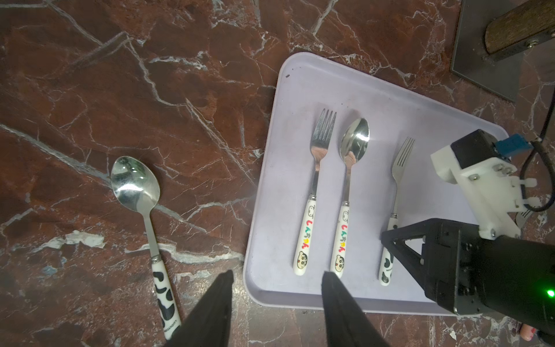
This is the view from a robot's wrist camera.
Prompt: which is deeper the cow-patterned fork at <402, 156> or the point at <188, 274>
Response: the cow-patterned fork at <402, 156>

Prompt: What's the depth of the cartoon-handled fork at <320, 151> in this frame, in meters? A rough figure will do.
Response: 0.23 m

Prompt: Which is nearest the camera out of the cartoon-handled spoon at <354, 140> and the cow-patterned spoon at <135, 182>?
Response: the cow-patterned spoon

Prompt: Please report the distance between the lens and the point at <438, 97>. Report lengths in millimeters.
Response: 285 mm

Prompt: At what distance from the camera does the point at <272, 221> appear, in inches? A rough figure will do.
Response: 9 in

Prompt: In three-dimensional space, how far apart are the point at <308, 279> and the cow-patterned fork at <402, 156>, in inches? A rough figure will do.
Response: 8 in

